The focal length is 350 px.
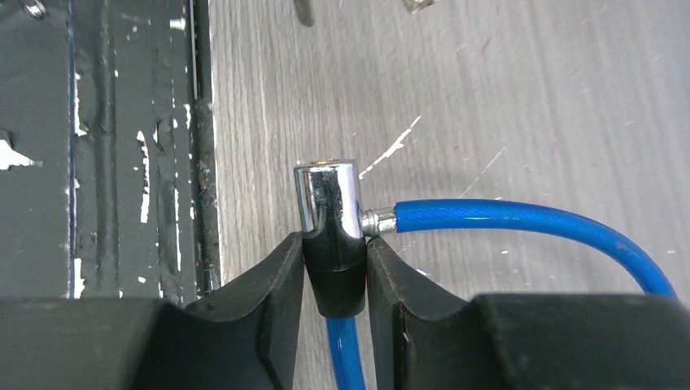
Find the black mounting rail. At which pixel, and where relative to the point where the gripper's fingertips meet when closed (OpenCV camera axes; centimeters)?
(106,162), offset (-12.3, -3.8, 3.7)

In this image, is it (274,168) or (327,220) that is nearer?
(327,220)

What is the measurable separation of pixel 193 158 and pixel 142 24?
0.278ft

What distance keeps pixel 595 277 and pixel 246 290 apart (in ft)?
0.796

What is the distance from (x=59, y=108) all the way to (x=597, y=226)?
0.891 feet

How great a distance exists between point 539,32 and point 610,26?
0.065m

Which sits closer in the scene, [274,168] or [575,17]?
[274,168]

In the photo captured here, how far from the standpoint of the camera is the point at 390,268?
0.331ft

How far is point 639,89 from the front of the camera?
0.264 meters

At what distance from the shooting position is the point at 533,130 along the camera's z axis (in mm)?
241

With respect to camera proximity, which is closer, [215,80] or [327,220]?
[327,220]

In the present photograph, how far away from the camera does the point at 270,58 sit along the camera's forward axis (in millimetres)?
214

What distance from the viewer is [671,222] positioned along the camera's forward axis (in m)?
0.249

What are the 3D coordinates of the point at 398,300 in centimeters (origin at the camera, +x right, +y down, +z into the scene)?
(1.3, 2.2, 7.8)

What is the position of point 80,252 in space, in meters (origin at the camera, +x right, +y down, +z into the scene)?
(-0.132, 0.027, 0.177)

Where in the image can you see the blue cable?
(521, 218)

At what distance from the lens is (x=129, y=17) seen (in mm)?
201

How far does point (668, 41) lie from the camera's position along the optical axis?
0.908 feet

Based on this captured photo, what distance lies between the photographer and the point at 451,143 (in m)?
0.227
